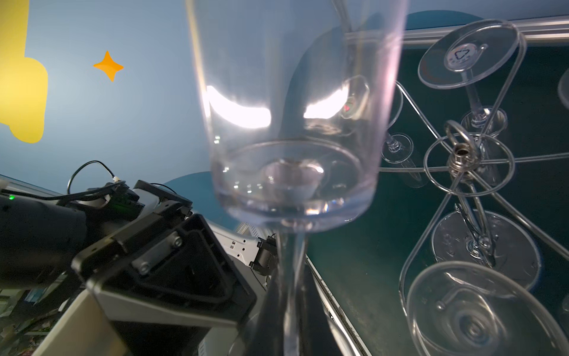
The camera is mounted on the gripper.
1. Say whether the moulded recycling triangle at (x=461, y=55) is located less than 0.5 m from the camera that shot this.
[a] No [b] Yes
[b] Yes
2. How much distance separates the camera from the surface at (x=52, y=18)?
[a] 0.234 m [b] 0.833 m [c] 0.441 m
[c] 0.441 m
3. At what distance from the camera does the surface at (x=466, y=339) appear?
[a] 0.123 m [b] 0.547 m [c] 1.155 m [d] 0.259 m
[a] 0.123 m
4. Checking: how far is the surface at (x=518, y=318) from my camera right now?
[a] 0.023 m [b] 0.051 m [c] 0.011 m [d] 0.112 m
[d] 0.112 m
